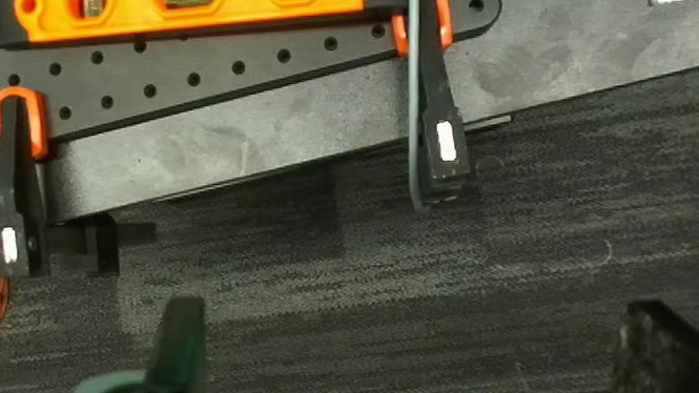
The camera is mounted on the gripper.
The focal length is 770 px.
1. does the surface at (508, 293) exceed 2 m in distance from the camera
No
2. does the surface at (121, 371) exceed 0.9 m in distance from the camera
Yes
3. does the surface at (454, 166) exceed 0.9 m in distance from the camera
No
